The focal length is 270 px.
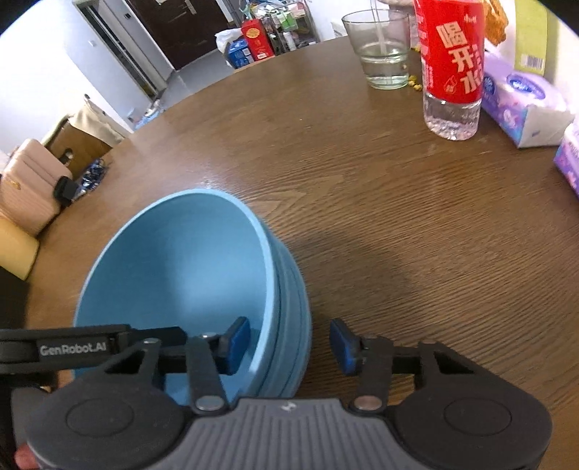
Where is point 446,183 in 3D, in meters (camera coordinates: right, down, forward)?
(0.141, -0.071, 0.209)

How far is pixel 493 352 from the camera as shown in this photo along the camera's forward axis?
0.141 metres

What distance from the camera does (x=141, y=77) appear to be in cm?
268.2

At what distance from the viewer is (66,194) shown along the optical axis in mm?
510

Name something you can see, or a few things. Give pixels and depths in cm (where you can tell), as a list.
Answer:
- bowls (173, 271): 18.0 cm
- pink suitcase (28, 195)

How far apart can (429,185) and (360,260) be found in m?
0.098

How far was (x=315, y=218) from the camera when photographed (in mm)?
239

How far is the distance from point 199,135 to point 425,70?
0.343 metres

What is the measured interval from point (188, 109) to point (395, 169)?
45.4 cm

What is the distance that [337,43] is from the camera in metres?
0.419

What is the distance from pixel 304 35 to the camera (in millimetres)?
1428

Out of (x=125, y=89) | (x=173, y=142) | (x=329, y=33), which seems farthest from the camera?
(x=125, y=89)

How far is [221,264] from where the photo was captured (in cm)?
17.6

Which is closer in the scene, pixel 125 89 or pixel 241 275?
pixel 241 275

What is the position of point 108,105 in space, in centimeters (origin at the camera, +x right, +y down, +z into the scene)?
(-185.6, -158.8, 192.6)

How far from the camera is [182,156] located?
0.375m

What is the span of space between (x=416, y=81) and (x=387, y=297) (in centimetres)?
31.0

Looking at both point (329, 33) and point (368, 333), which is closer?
point (368, 333)
